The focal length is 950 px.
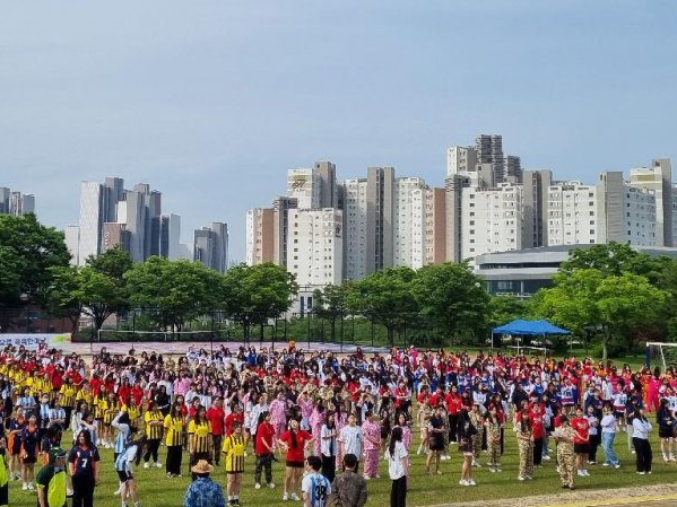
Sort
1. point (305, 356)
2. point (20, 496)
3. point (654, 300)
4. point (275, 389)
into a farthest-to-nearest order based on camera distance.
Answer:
point (654, 300) > point (305, 356) > point (275, 389) > point (20, 496)

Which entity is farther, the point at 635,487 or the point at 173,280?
the point at 173,280

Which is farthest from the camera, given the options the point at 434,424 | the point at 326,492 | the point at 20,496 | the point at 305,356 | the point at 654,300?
the point at 654,300

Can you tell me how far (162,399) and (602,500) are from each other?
1089 centimetres

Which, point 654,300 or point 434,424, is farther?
point 654,300

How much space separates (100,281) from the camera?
76584 mm

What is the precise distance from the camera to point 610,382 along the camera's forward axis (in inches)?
1290

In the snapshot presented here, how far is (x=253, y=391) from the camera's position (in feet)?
92.5

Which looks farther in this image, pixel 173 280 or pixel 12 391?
pixel 173 280

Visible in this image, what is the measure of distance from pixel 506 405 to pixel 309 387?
602 cm

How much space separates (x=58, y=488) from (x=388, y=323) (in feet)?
215

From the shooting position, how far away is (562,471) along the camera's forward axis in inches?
828

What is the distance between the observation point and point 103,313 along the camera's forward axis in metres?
78.5

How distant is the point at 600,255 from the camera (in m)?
80.5

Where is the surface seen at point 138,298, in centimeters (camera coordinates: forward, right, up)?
(7750, -1645, -376)

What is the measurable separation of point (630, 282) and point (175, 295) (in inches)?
1350

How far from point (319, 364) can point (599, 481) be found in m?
21.0

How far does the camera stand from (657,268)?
81.1 meters

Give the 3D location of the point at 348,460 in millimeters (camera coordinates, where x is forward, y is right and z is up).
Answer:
(14743, 117, -3097)

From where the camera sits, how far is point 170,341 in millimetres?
74716

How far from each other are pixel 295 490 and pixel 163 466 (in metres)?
4.56

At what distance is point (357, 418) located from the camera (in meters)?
21.7

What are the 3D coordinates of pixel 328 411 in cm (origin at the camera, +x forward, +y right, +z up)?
(2275, -28, -368)
